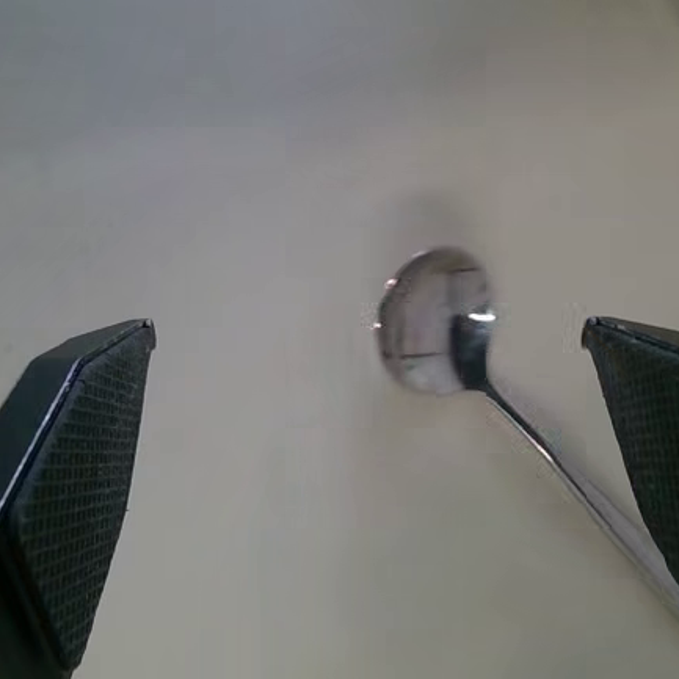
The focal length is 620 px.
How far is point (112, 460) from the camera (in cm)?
8.2
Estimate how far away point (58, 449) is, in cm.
6.6
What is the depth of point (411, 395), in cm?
19.4
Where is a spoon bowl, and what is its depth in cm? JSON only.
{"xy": [433, 322], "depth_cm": 20.0}
